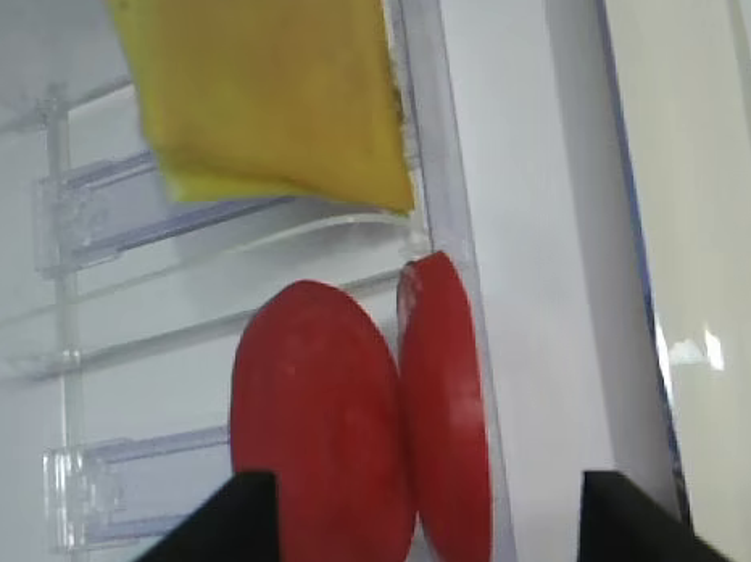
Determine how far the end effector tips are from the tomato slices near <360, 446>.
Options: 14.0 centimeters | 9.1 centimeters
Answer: 9.1 centimeters
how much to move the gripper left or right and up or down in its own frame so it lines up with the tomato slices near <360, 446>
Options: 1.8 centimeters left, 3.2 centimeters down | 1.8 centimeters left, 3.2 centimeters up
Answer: 1.8 centimeters left, 3.2 centimeters down
